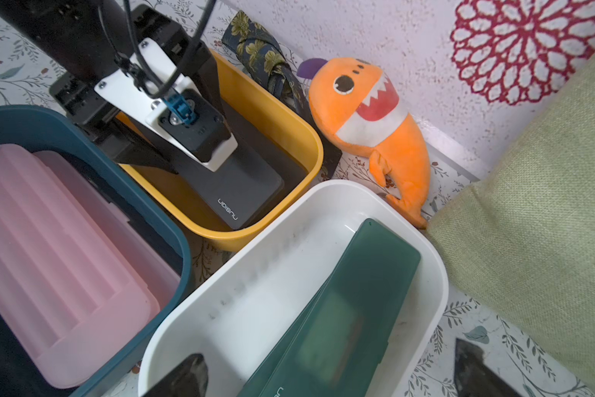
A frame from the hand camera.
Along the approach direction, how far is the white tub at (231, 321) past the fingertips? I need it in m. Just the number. 0.12
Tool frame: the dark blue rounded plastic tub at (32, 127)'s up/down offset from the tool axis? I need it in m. up: 0.06
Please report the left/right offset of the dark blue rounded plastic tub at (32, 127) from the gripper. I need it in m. left: 0.29
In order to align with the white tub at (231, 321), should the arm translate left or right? left
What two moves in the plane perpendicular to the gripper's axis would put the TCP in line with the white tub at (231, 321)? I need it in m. left: 0.10; down: 0.10
